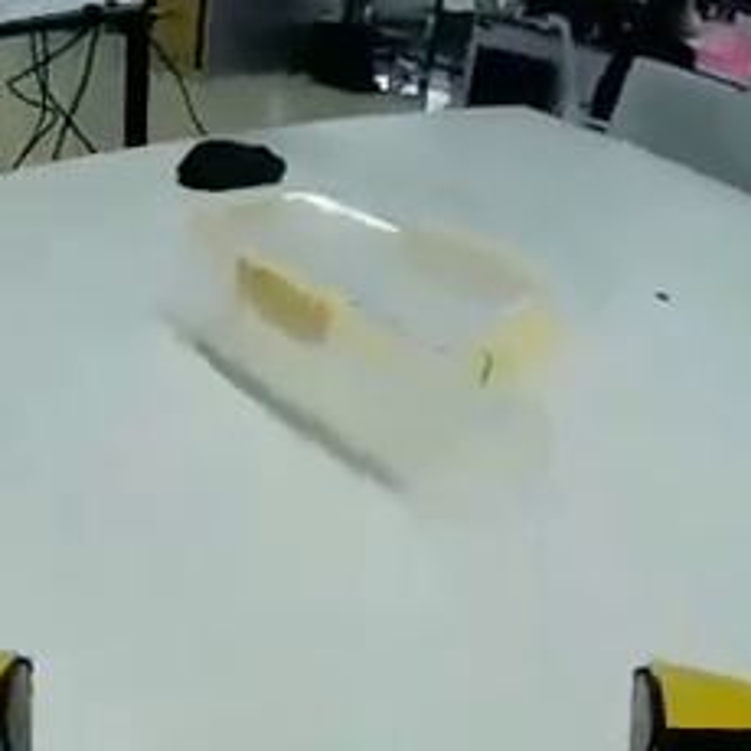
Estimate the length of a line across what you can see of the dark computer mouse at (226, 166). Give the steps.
Physical size ~ 10.1 cm
Edge pixels: (177, 166), (285, 166)
Size in pixels = 285 - 177 = 108 px
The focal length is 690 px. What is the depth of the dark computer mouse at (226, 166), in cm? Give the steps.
Distance from the camera = focal length * physical size / size in pixels = 690 * 10.1 / 108 = 64.5 cm
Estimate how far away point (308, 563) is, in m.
0.259
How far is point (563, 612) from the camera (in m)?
0.247
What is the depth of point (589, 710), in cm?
20.7
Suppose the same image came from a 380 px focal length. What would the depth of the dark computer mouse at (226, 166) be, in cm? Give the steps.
Distance from the camera = focal length * physical size / size in pixels = 380 * 10.1 / 108 = 35.5 cm
